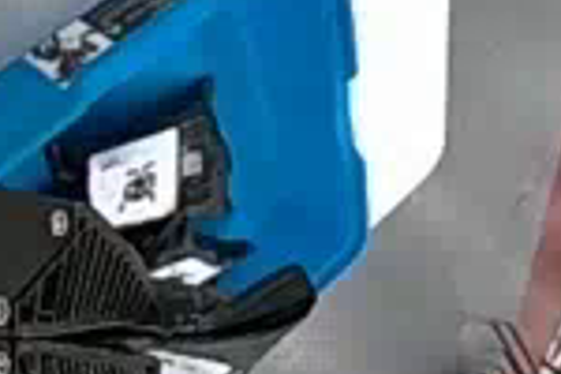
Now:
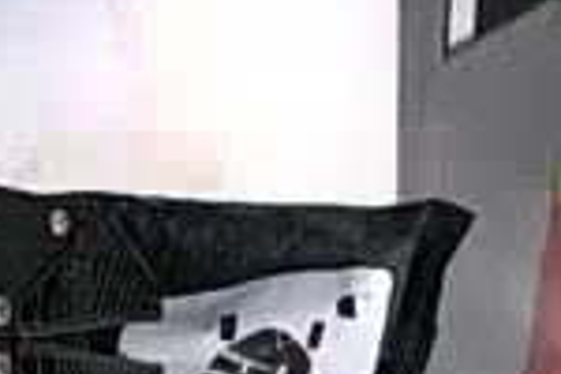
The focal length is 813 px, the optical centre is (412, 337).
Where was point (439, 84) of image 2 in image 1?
out of view
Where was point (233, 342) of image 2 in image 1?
out of view
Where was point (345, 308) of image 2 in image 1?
out of view
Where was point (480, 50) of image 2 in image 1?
out of view
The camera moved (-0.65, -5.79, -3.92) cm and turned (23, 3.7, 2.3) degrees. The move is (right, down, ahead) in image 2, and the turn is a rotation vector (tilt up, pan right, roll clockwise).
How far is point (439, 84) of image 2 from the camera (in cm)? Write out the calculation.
In image 1: out of view, so can't triangulate
Depth: about 197.7 cm
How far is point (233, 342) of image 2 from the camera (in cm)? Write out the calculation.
In image 1: out of view, so can't triangulate
Depth: about 18.0 cm
